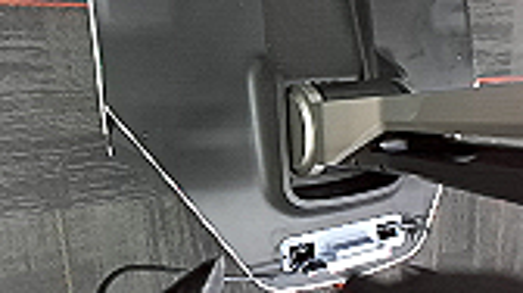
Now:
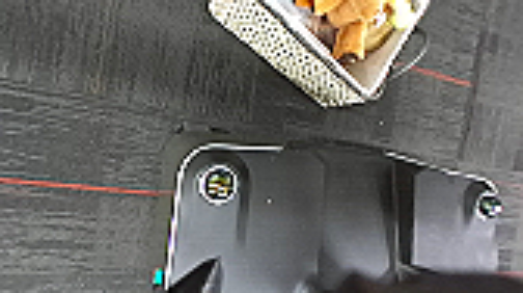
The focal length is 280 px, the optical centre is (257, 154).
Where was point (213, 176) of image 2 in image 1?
out of view
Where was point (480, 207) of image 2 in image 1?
out of view
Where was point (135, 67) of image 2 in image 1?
out of view
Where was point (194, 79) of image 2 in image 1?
out of view
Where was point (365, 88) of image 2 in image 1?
out of view
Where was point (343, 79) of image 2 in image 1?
out of view
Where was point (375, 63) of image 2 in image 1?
out of view
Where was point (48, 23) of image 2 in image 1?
out of view
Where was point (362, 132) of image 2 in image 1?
out of view
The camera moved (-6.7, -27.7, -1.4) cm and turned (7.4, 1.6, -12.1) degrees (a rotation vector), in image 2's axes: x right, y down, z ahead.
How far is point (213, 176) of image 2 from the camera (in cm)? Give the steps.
Match in image 1: out of view, so can't triangulate
Depth ≈ 38.5 cm
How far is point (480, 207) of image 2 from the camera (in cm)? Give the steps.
Match in image 1: out of view, so can't triangulate
Depth ≈ 55.3 cm
